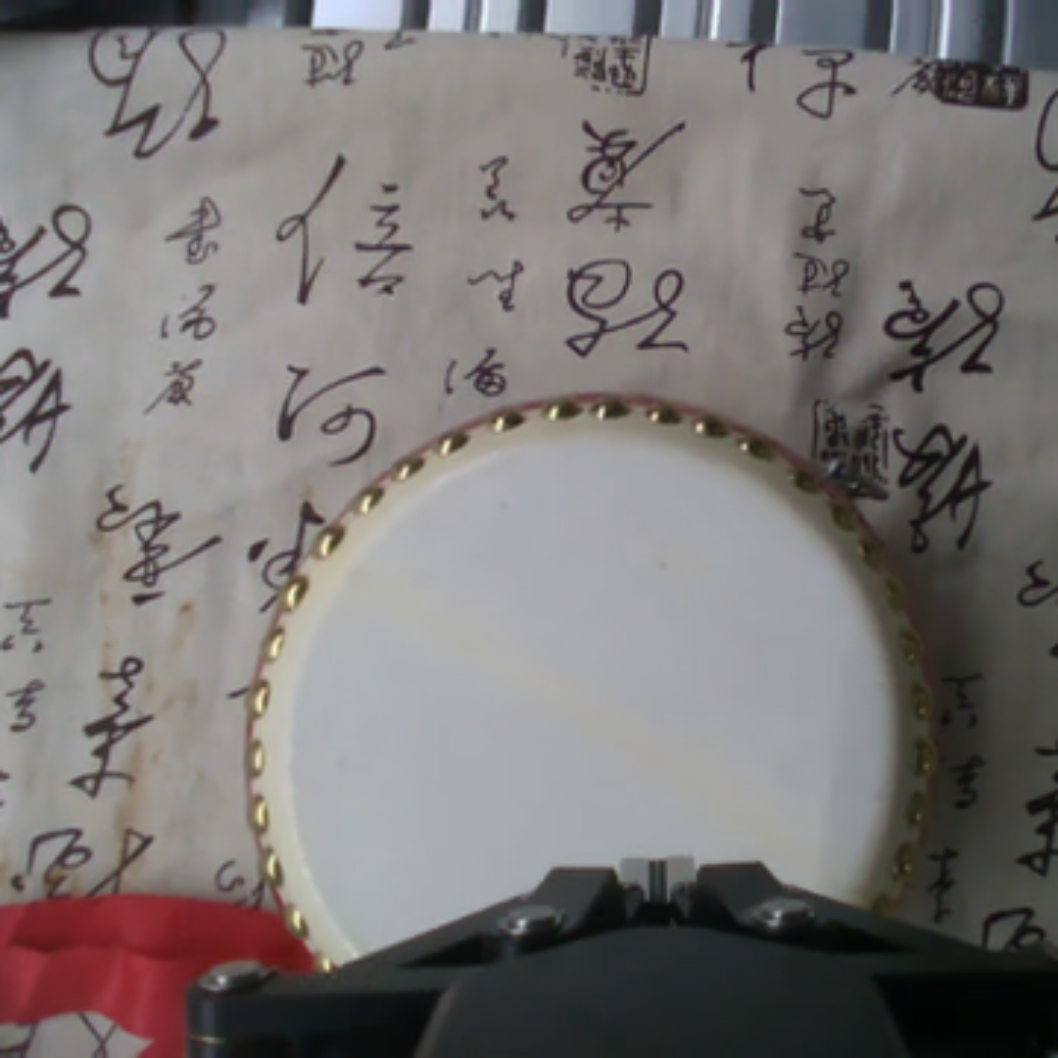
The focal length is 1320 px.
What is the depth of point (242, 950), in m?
0.386
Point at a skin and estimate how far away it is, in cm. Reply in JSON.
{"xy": [586, 721], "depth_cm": 30.0}
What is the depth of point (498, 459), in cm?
31.0
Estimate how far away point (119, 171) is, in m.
0.426
